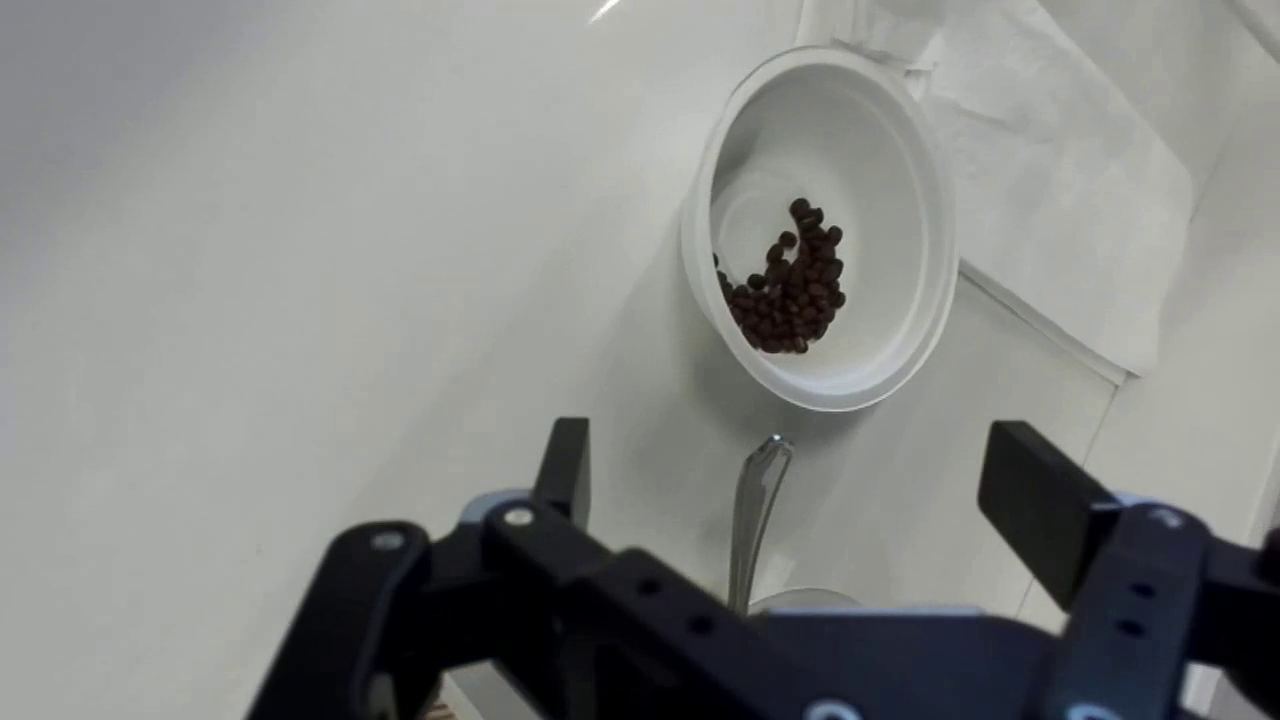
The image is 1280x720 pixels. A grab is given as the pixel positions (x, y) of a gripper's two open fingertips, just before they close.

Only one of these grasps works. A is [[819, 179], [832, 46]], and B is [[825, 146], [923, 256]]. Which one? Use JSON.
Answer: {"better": "A", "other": "slips"}

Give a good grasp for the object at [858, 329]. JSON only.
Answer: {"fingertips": [[774, 432], [776, 237]]}

